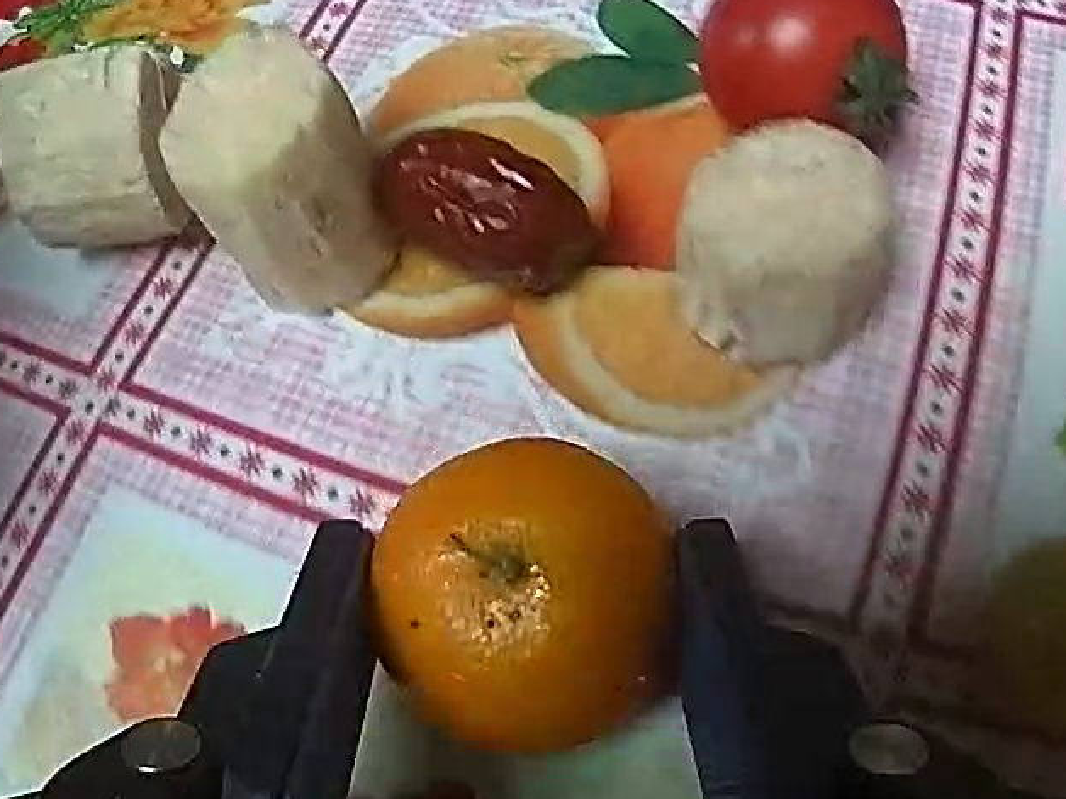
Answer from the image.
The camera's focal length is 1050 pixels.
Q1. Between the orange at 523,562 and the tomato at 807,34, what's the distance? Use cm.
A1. 8.3cm or so.

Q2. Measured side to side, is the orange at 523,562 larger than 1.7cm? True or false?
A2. true

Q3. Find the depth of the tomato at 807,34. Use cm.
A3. The tomato at 807,34 sits about 13.9cm away.

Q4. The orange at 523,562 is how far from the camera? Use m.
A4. Roughly 0.101m.

